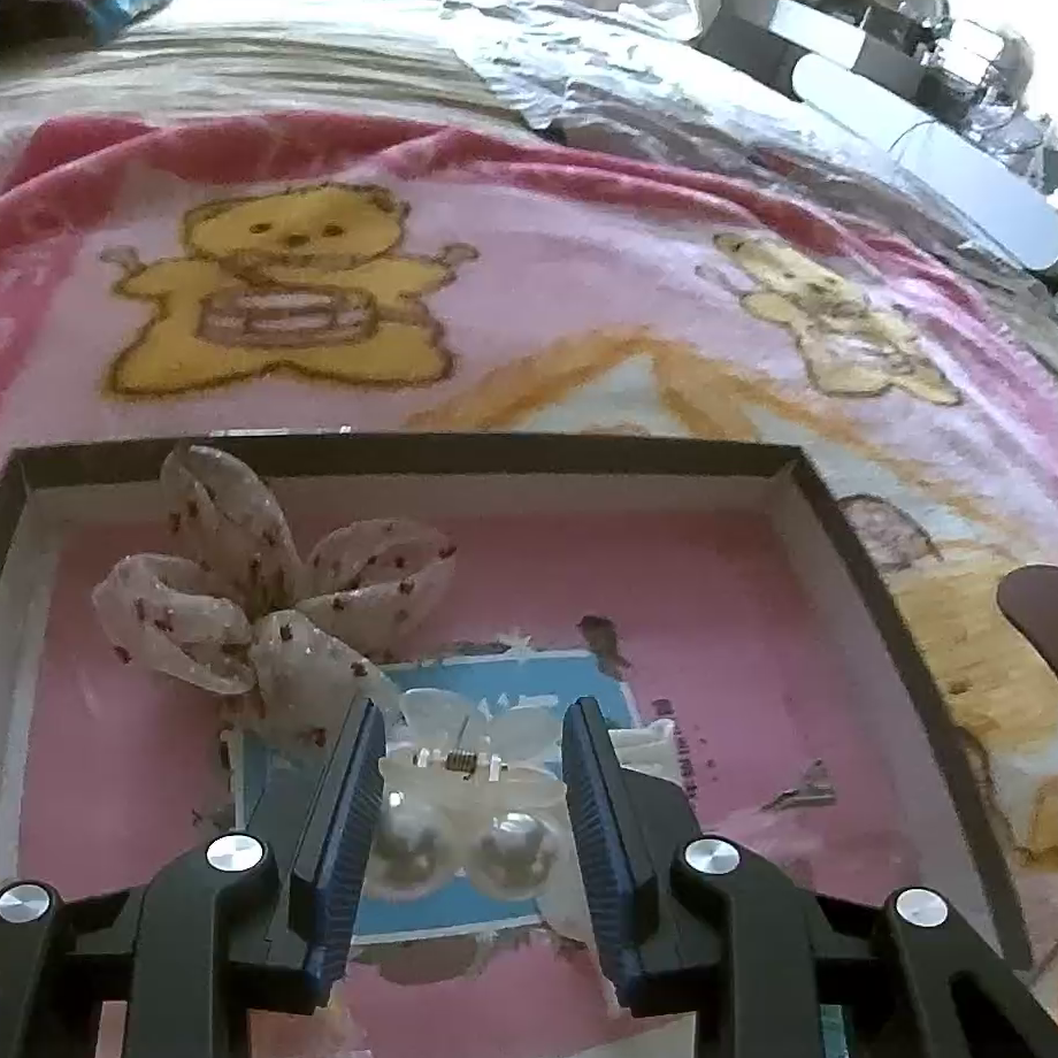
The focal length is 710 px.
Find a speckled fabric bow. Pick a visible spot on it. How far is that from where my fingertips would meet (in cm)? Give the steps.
Where the fingertips would meet: pixel (466, 738), depth ~ 13.1 cm
Speckled fabric bow: pixel (224, 611), depth ~ 18.4 cm
Forward = object depth - fingertip depth = 18.4 - 13.1 = 5.3 cm
Right of the fingertips ~ -6.6 cm
Down from the fingertips ~ -1.9 cm
Straight-line distance = sqrt(forward**2 + right**2 + down**2) = sqrt(5.3**2 + (-6.6)**2 + (-1.9)**2) = 8.7 cm
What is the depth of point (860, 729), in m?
0.23
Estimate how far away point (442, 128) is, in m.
0.48
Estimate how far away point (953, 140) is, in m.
1.26
